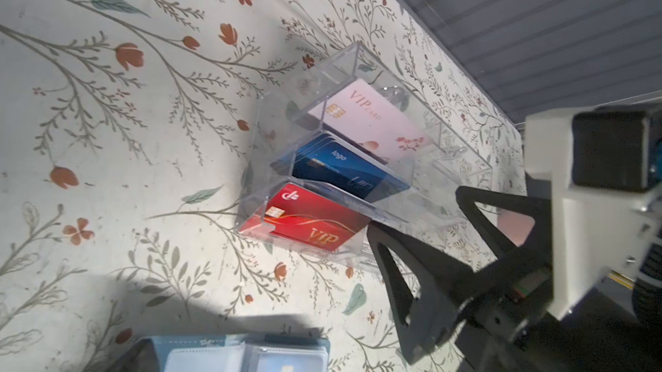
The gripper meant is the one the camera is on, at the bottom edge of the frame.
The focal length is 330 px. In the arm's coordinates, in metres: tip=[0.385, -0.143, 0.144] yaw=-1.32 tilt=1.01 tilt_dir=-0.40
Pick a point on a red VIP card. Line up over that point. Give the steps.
Red VIP card: pixel (310, 219)
Going straight down, the gripper lands at: (155, 315)
Error right in the picture ≈ 0.086 m
Error up in the picture ≈ 0.054 m
Picture right, in the arm's axes = (cos(yaw), sin(yaw)) = (cos(-1.32), sin(-1.32)) = (0.248, -0.969)
Picture up, in the arm's axes = (-sin(yaw), cos(yaw)) = (0.969, 0.248)
Move = error right · picture right + error up · picture up = 0.086 · (0.248, -0.969) + 0.054 · (0.969, 0.248) = (0.074, -0.070) m
Goal = tip + move = (0.385, -0.143) + (0.074, -0.070) = (0.459, -0.213) m
Length of the move = √(0.074² + (-0.070)²) = 0.102 m
Already lined up (within 0.02 m)? 0.102 ≥ 0.02, so no
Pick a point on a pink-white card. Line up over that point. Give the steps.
Pink-white card: pixel (362, 115)
Going straight down, the gripper lands at: (155, 315)
Error right in the picture ≈ 0.083 m
Error up in the picture ≈ 0.110 m
Picture right, in the arm's axes = (cos(yaw), sin(yaw)) = (cos(-1.32), sin(-1.32)) = (0.248, -0.969)
Picture up, in the arm's axes = (-sin(yaw), cos(yaw)) = (0.969, 0.248)
Move = error right · picture right + error up · picture up = 0.083 · (0.248, -0.969) + 0.110 · (0.969, 0.248) = (0.127, -0.053) m
Goal = tip + move = (0.385, -0.143) + (0.127, -0.053) = (0.512, -0.196) m
Length of the move = √(0.127² + (-0.053)²) = 0.138 m
Already lined up (within 0.02 m)? 0.138 ≥ 0.02, so no
